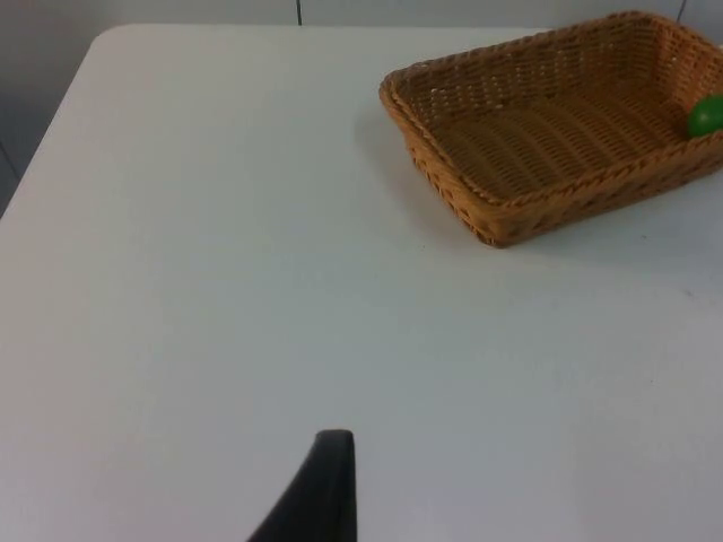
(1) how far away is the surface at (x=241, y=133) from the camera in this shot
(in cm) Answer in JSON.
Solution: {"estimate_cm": 64.5}
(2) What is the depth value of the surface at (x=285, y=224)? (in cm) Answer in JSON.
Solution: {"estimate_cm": 56.8}
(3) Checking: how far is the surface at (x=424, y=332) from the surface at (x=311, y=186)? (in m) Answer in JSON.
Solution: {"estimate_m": 0.181}
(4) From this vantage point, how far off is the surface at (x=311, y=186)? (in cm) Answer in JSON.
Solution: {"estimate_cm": 59.8}
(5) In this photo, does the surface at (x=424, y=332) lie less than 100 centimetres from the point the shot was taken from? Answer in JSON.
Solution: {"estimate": true}
